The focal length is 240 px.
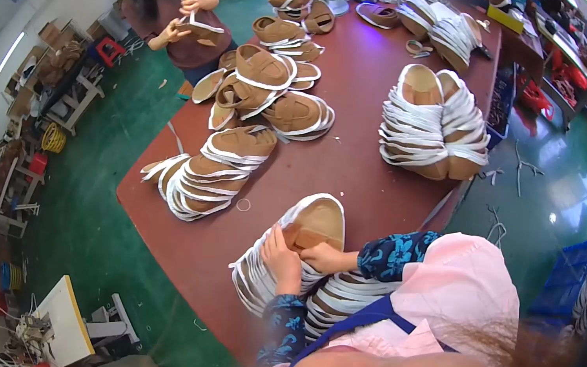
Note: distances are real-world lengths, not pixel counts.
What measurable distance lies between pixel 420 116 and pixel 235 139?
0.60 metres

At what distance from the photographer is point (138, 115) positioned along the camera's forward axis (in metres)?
1.91

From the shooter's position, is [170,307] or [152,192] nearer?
[152,192]

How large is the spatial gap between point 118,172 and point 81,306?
4.794 ft

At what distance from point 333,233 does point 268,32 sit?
2.805 ft

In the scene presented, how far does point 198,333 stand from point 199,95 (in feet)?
5.06

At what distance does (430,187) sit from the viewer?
723mm

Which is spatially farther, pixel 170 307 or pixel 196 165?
pixel 170 307

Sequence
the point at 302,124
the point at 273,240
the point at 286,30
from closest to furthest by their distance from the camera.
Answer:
1. the point at 273,240
2. the point at 302,124
3. the point at 286,30

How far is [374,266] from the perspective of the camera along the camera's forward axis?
1.576ft

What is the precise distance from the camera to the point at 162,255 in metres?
0.82

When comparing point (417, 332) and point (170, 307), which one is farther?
point (170, 307)

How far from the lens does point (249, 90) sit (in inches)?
29.80

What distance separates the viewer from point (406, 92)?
706mm

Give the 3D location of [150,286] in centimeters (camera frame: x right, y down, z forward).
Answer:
(-105.9, 81.9, 149.1)

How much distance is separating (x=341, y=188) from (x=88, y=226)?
2.29 metres

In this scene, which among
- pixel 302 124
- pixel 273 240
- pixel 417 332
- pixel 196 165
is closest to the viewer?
pixel 417 332

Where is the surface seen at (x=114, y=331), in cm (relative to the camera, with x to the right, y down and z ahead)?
(-125.4, 114.6, 115.9)

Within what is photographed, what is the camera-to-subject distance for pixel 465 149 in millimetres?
568

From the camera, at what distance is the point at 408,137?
63.8 centimetres

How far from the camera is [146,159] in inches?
36.71

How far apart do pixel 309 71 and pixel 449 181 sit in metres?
0.68

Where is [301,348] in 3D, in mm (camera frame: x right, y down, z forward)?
(31, 370, 450)
